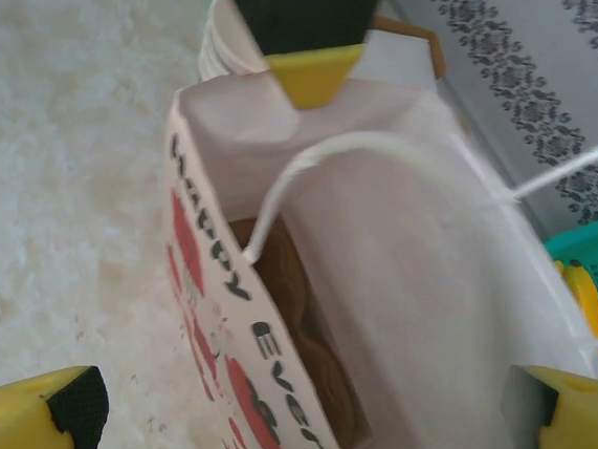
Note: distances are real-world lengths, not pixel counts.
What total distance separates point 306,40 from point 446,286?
0.162 meters

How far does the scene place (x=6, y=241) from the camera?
0.338m

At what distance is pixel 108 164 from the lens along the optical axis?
39.3 cm

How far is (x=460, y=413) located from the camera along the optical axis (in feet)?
0.830

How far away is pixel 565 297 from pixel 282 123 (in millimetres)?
146

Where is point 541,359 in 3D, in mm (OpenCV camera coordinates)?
(114, 63, 190)

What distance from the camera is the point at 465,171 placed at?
0.188m

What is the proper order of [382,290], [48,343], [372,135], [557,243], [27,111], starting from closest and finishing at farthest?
[372,135] → [382,290] → [48,343] → [27,111] → [557,243]

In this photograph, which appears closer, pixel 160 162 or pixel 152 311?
pixel 152 311

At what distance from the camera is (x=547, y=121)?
0.578 m

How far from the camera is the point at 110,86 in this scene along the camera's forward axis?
1.382ft

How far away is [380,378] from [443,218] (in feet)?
0.514

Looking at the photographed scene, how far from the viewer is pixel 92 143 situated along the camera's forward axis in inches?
15.52

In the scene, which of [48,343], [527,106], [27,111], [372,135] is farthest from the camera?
[527,106]

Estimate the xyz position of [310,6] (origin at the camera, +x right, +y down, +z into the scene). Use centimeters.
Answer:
(0.4, -6.8, 12.8)

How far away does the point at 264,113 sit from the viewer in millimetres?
173

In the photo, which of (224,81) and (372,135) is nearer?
(224,81)

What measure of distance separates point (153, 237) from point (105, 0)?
0.911ft

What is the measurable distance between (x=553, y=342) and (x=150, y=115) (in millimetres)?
399

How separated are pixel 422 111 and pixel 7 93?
381 mm

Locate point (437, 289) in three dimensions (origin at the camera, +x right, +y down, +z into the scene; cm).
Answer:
(8.2, 3.8, 24.3)

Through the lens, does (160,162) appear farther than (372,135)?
Yes

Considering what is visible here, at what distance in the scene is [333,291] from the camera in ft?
1.118
